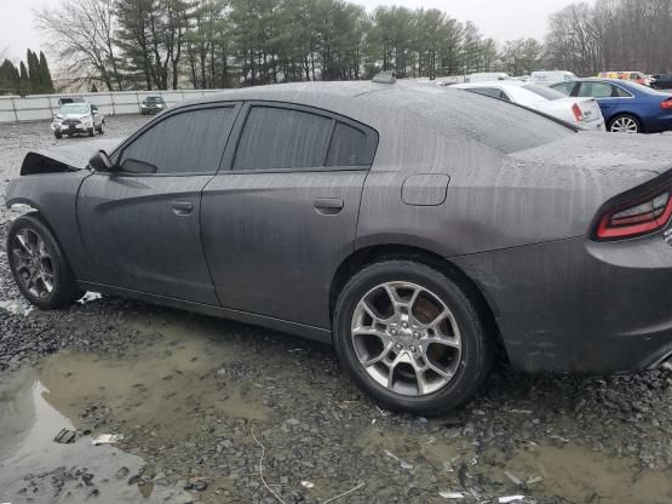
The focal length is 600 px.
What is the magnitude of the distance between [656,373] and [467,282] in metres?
1.33

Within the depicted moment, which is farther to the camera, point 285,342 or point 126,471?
point 285,342

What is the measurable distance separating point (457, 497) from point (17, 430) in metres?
2.22

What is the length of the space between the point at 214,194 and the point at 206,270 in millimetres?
468

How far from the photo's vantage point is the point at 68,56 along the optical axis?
186ft

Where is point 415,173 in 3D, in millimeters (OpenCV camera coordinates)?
(369, -361, 2747)

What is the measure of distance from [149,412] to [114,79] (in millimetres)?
58762

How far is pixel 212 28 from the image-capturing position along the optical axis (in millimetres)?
54744

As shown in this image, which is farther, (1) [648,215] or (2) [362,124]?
(2) [362,124]

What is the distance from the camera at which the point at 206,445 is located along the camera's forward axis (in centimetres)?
282

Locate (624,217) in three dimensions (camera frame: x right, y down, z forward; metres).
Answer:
(1.16, -0.14, 2.37)

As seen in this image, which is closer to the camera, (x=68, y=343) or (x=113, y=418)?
(x=113, y=418)

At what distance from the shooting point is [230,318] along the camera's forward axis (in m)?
3.63

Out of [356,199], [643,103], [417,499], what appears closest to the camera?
[417,499]

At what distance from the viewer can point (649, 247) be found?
239 cm

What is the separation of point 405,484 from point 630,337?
1097 mm

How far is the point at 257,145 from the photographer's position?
339 cm

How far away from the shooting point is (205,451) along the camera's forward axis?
109 inches

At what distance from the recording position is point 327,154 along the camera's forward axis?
3100mm

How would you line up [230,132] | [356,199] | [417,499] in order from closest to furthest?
[417,499] → [356,199] → [230,132]

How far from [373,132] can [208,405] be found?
166 cm

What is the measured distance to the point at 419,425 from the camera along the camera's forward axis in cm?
287

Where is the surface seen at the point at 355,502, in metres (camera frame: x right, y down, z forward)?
(0.08, 0.99, 2.38)
